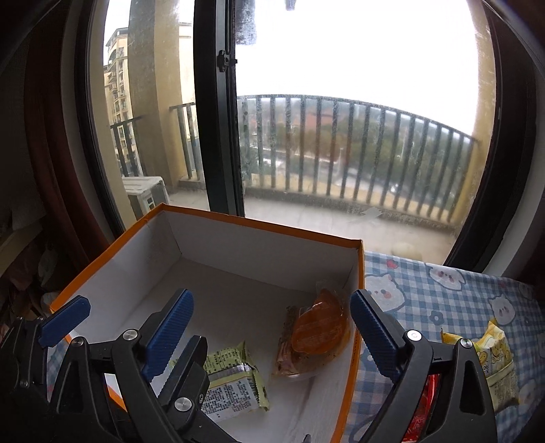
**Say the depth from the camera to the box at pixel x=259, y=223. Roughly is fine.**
25cm

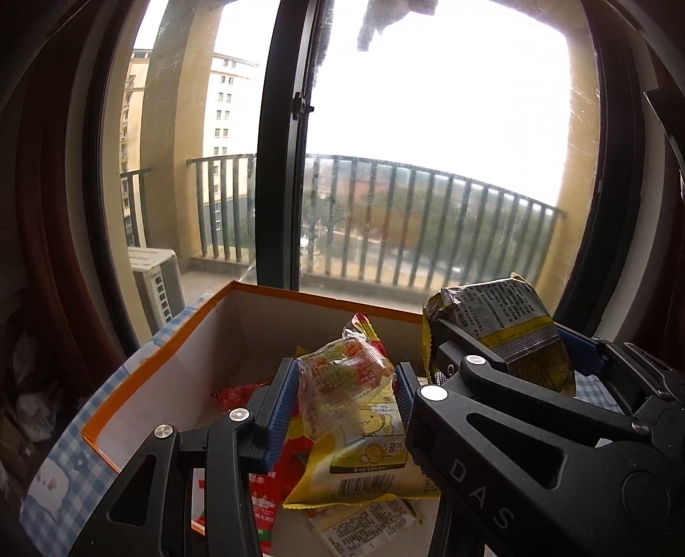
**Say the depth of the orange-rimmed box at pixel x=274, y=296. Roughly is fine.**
28cm

